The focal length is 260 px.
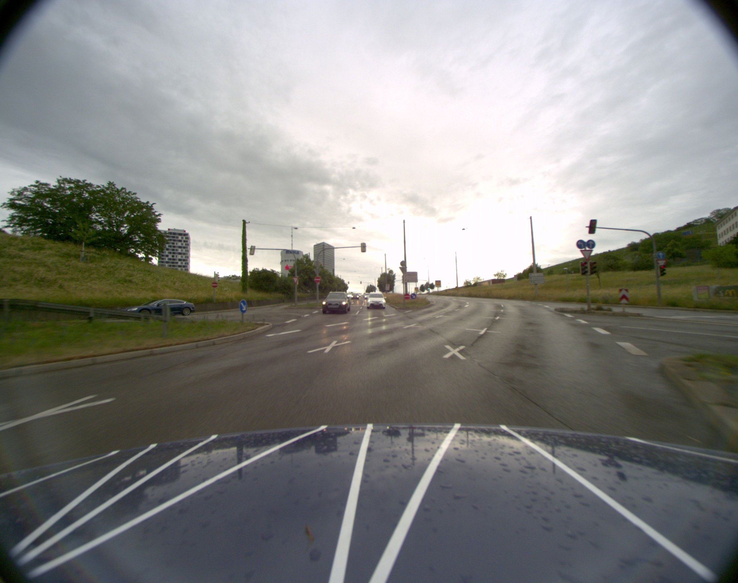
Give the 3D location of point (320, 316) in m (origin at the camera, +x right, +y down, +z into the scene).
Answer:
(-3.37, 1.51, 17.57)

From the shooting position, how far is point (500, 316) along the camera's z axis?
1715 centimetres

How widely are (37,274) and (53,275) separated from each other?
81cm

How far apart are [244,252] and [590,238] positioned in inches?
1455

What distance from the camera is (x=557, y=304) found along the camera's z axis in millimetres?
29282

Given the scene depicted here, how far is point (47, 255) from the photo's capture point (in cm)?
2326

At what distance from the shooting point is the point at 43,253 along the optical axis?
2353cm

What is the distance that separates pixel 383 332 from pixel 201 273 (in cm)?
3645

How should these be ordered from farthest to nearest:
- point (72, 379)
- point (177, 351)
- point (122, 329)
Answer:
1. point (122, 329)
2. point (177, 351)
3. point (72, 379)

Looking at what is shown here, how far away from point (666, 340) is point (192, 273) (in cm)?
4526

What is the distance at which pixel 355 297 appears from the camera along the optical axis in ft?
191

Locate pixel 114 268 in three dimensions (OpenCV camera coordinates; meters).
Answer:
(-25.80, -2.66, 26.15)

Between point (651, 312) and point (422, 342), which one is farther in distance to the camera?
point (651, 312)

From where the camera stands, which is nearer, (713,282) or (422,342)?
(422,342)

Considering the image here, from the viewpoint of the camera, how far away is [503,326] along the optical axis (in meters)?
12.7

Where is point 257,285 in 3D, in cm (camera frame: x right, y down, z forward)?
(-1763, -133, 4052)

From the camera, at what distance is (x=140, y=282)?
2529 centimetres

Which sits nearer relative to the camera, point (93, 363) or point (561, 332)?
point (93, 363)

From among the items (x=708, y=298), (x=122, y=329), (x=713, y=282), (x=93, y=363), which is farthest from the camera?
(x=713, y=282)

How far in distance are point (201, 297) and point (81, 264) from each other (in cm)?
1104

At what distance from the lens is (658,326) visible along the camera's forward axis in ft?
37.5

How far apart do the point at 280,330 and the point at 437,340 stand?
6.86 meters

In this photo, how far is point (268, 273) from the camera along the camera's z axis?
131 feet
